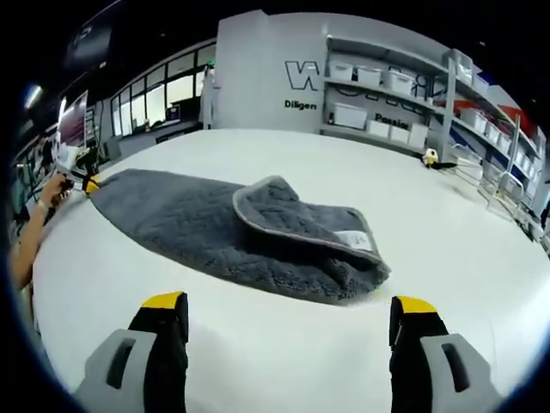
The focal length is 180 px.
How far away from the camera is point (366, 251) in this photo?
191 mm

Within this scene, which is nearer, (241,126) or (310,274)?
(310,274)

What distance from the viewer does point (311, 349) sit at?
0.112 meters

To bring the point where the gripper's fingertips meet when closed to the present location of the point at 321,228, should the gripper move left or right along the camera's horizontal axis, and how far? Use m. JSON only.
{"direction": "right", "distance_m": 0.024}

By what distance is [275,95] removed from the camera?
7.339 ft

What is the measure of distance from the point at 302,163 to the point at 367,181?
0.173 metres

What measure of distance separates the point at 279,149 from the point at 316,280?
511mm

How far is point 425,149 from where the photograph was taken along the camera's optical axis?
65.25 inches

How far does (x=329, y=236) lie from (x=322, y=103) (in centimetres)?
254.1

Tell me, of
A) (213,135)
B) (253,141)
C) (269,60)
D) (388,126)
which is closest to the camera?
(253,141)

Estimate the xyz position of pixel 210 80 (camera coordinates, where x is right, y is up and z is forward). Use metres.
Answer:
(-1.079, 1.952, 1.950)

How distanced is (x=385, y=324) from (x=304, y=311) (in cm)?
7.8

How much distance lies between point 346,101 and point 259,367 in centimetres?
269.7

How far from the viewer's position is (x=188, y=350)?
3.90 inches

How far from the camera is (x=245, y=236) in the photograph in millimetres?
201

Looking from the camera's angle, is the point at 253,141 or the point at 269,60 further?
the point at 269,60

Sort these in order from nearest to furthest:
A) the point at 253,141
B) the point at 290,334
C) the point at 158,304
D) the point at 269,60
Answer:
1. the point at 158,304
2. the point at 290,334
3. the point at 253,141
4. the point at 269,60

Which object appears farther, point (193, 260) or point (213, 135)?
point (213, 135)

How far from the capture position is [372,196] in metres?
0.331

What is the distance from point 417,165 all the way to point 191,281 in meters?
0.894

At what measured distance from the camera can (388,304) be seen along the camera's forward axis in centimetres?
14.3

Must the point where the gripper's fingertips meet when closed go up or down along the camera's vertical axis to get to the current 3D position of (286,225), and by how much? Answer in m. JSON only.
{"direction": "up", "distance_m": 0.044}

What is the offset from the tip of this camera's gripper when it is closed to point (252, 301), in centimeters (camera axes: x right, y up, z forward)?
(-4.1, -2.2, 2.0)

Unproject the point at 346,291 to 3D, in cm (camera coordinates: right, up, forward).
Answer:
(5.6, -6.9, 14.8)

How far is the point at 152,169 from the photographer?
433 millimetres

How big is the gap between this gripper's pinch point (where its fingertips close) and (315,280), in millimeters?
35

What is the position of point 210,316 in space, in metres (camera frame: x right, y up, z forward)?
(-0.064, -0.088, 0.130)
